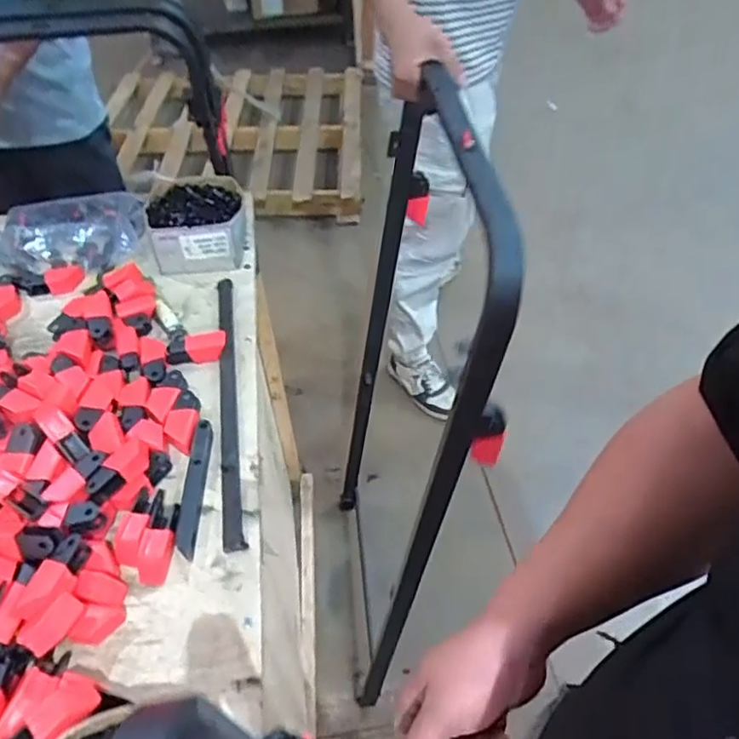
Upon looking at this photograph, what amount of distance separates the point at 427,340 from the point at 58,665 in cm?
151.9

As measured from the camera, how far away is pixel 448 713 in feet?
1.488

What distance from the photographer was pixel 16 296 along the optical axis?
1.111m

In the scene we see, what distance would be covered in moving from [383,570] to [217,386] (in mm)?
961

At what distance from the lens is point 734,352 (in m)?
0.401

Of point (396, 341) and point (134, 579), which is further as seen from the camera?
point (396, 341)

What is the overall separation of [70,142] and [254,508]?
155.9 centimetres

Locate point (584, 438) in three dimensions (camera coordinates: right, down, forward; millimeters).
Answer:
(558, 180, 1658)

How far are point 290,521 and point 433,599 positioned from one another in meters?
0.482

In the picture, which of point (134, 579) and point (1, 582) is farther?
point (134, 579)

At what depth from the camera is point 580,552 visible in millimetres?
448

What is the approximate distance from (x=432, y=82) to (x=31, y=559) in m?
1.035

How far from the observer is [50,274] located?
111.1cm

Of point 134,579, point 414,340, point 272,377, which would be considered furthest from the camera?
point 414,340

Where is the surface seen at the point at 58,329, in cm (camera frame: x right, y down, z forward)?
(-49.5, -6.3, 101.6)

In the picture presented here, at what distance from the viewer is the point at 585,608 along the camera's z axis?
1.503ft

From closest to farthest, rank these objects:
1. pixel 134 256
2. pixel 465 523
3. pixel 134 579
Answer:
pixel 134 579 < pixel 134 256 < pixel 465 523

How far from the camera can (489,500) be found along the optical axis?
1693 mm

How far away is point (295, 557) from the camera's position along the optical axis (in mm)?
1503

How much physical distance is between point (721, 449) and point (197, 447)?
0.606 meters

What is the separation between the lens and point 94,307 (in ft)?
3.300

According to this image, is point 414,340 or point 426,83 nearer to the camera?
point 426,83

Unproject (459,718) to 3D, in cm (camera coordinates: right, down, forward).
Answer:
(6.4, 24.7, 45.2)
